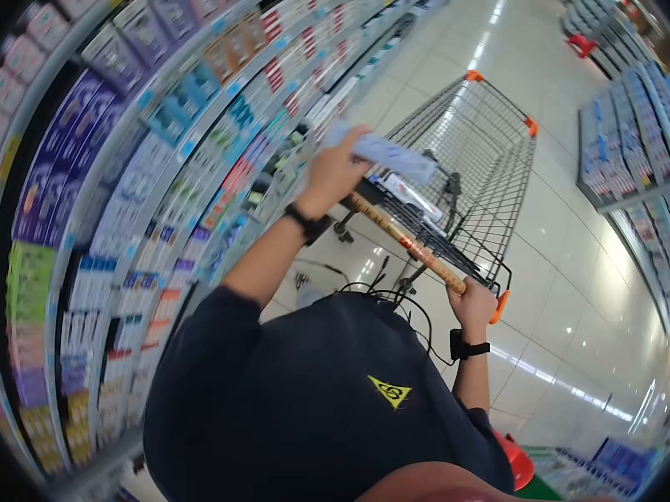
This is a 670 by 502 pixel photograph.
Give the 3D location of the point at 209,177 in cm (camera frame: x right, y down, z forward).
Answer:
(-45.8, -26.2, 83.0)

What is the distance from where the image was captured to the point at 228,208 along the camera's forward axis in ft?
3.573

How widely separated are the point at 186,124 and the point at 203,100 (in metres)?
0.089

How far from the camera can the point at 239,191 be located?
109.2 cm

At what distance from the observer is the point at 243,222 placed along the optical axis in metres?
1.160

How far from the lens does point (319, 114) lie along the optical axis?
1229 millimetres

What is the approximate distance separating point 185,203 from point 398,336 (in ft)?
2.621

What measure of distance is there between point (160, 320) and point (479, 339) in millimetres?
1227

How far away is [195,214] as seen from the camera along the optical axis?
86.6 cm

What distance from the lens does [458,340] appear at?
1.580 ft

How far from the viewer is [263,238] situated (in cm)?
38.6

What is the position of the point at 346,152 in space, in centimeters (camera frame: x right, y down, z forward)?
(1.7, -15.6, 38.9)

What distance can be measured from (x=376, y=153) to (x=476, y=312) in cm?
36.3

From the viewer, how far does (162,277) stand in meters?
0.844

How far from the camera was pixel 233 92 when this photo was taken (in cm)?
64.7

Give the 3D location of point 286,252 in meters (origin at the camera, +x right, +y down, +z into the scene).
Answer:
(-0.074, 0.003, 0.387)

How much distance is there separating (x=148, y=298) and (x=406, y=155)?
0.986 meters
